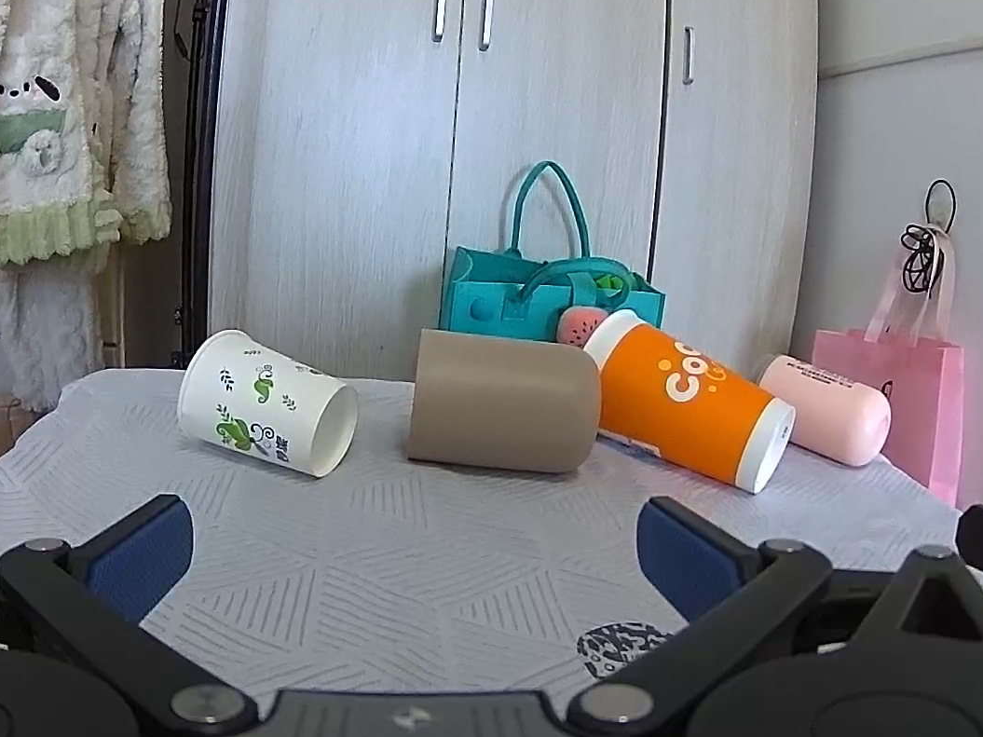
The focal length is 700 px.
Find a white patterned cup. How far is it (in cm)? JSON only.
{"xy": [246, 397], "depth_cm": 35.3}
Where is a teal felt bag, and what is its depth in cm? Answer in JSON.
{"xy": [494, 292], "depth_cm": 85.9}
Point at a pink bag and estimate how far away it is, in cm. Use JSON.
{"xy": [919, 372], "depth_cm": 76.7}
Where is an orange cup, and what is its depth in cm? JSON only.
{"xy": [665, 397], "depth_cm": 40.2}
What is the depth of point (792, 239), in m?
1.142
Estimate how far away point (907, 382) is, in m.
0.797
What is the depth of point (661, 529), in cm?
12.7
